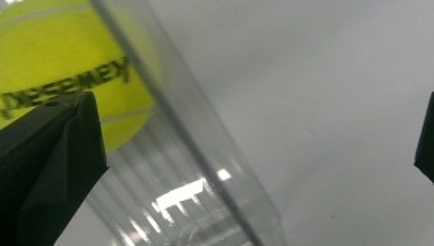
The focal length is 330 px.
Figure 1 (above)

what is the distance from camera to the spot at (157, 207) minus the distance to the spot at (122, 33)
about 7.4 centimeters
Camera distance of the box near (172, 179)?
about 19.1 centimeters
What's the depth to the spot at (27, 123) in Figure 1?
about 7.2 centimeters
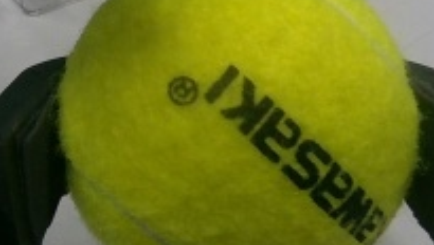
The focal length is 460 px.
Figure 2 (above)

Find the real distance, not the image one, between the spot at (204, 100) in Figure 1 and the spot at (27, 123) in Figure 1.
about 11.2 centimeters
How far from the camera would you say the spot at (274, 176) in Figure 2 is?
about 6.9 centimeters
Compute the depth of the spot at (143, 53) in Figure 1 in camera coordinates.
about 13.1 centimeters
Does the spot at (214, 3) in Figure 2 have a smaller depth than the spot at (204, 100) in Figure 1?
yes
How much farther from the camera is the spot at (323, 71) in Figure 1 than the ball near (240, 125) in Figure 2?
10.3 centimeters
